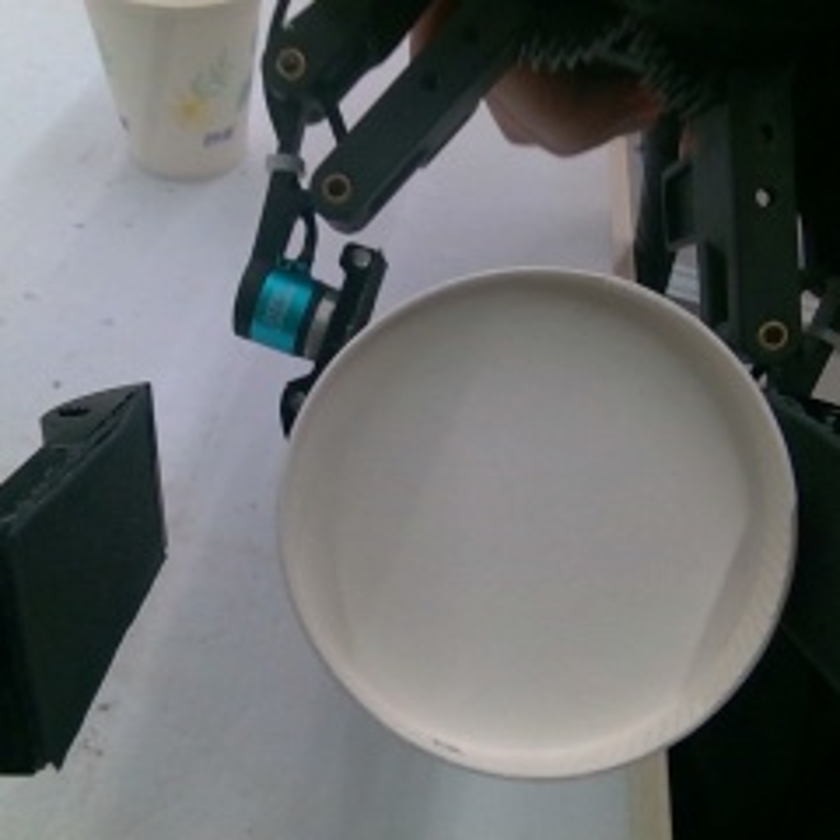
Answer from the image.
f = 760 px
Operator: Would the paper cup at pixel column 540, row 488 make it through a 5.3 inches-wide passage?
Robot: yep
